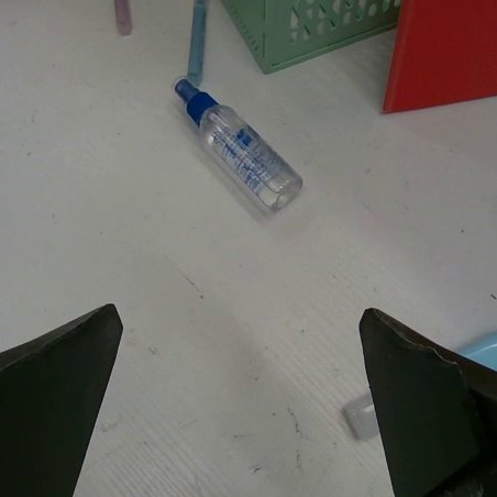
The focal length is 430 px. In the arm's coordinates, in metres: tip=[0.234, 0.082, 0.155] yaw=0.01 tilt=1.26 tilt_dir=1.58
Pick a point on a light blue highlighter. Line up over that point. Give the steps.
Light blue highlighter: pixel (483, 352)
Where the gripper would land: (246, 375)
Gap right in the image ≈ 0.148 m
Gap up in the image ≈ 0.013 m
Image right, in the arm's axes = (cos(yaw), sin(yaw)) = (cos(0.01), sin(0.01)) = (1.000, 0.010)
Image up, in the arm's axes = (-sin(yaw), cos(yaw)) = (-0.010, 1.000)
Move = gap right × image right + gap up × image up = 0.148 × (1.000, 0.010) + 0.013 × (-0.010, 1.000) = (0.148, 0.014) m
New position = tip + move = (0.234, 0.082) + (0.148, 0.014) = (0.382, 0.096) m
Length of the move = √(0.148² + 0.014²) = 0.149 m
Lined up before the move (within 0.02 m)? 0.149 ≥ 0.02, so no
